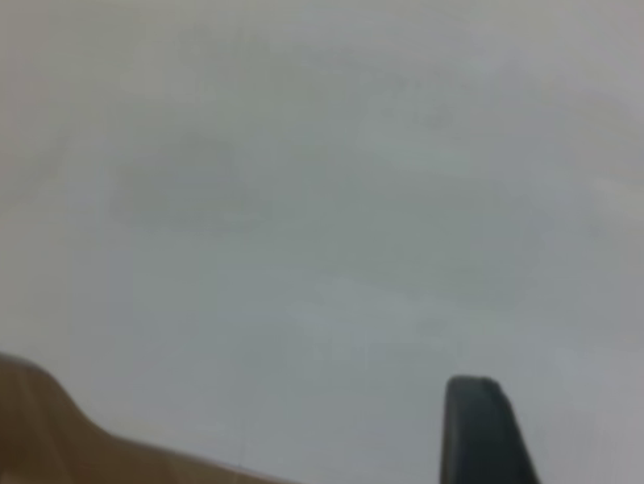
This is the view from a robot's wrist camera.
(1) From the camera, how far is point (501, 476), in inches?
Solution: Its depth is about 3.8 inches.
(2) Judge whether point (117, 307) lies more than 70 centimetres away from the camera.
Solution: no
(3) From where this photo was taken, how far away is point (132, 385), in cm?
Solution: 42.1 centimetres.
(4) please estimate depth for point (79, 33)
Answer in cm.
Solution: Around 50.8 centimetres.
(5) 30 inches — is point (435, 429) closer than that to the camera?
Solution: yes
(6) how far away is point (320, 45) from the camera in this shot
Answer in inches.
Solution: Somewhere near 20.0 inches.
